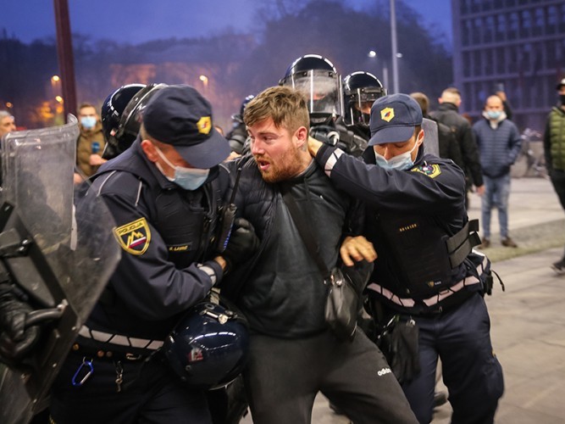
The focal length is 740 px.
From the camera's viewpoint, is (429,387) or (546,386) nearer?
(429,387)

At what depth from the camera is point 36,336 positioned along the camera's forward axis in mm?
1875

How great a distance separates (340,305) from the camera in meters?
2.68

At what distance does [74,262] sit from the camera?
1978 mm

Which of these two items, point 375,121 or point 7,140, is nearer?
point 7,140

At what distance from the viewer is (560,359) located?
5.09 meters

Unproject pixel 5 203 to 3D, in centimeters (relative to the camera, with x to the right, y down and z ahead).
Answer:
(-79, -3, 213)

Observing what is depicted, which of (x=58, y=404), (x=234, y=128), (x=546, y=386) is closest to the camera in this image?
(x=58, y=404)

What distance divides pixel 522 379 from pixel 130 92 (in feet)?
10.2

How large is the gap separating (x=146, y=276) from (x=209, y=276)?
27 centimetres

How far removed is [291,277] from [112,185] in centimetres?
76

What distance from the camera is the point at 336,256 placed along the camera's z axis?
113 inches

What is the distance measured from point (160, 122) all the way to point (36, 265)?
628 millimetres

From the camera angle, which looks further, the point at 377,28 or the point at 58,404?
the point at 377,28

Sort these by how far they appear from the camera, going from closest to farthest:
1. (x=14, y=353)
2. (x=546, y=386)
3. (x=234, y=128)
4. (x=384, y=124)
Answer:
(x=14, y=353) → (x=384, y=124) → (x=546, y=386) → (x=234, y=128)

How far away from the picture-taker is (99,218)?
2.02 metres

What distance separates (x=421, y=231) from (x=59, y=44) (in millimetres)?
3580

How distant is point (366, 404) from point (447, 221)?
0.85m

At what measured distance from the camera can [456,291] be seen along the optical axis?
318 centimetres

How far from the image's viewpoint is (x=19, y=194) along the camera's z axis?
2080 mm

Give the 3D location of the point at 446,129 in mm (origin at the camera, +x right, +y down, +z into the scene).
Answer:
(1667, -838, 7517)

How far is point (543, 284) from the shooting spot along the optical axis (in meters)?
7.22

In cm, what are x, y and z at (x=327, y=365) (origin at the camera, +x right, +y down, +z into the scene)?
(17, 57, 279)
